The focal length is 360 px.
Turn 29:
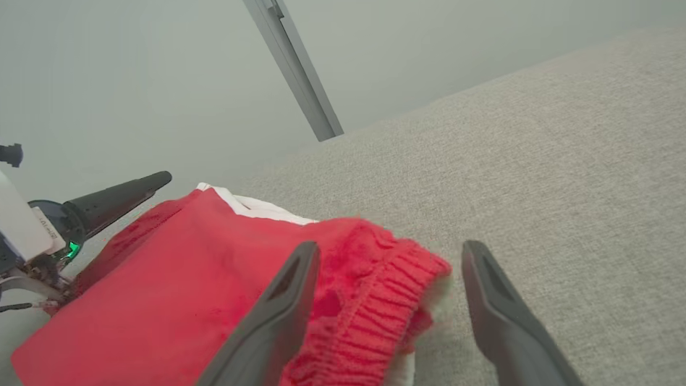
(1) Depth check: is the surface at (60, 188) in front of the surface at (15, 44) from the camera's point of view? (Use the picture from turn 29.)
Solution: no
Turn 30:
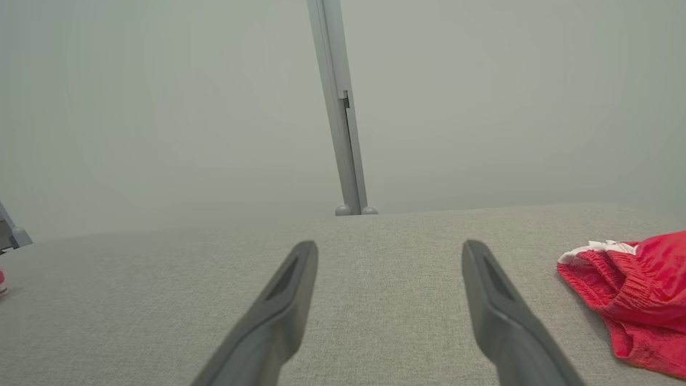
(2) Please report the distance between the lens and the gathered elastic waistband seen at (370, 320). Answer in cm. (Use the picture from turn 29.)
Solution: roughly 9.9 centimetres
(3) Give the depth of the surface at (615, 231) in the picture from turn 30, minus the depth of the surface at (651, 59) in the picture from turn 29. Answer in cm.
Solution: 12.7 centimetres
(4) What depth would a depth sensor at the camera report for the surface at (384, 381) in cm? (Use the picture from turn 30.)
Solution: roughly 24.8 centimetres
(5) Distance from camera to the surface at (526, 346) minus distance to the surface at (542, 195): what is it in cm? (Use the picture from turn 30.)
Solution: roughly -66.0 centimetres
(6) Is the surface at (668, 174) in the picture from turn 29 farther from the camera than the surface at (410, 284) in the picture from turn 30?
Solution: no
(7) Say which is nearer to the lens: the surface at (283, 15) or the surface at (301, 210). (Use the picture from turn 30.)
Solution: the surface at (283, 15)
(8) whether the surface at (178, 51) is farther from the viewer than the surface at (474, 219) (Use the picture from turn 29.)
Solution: yes
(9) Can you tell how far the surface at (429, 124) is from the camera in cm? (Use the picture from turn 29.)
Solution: roughly 31.3 centimetres
